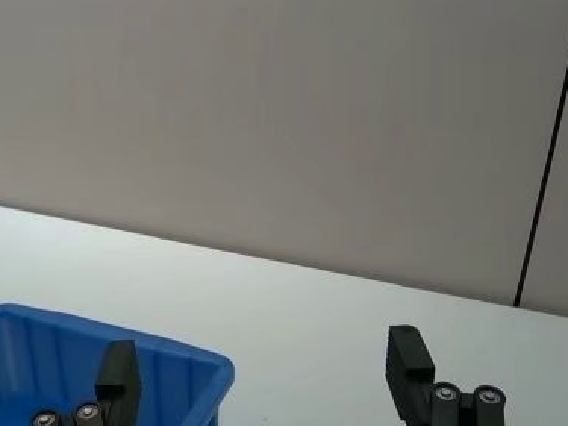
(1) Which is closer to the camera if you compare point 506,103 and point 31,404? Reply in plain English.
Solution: Point 31,404 is in front.
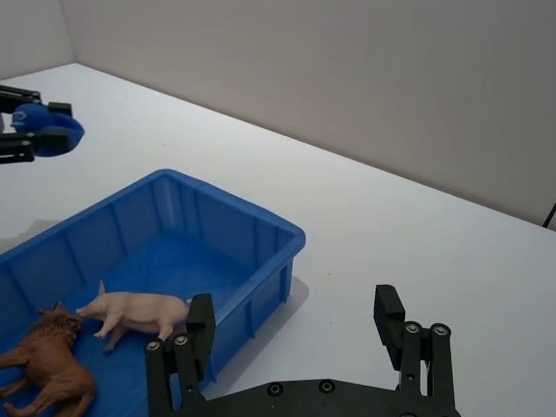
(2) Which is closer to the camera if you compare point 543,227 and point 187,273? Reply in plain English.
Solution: Point 187,273 is in front.
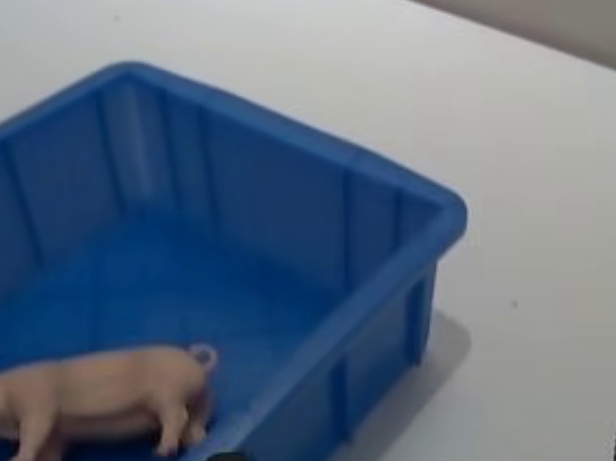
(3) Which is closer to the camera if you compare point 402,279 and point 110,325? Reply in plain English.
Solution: Point 402,279 is in front.
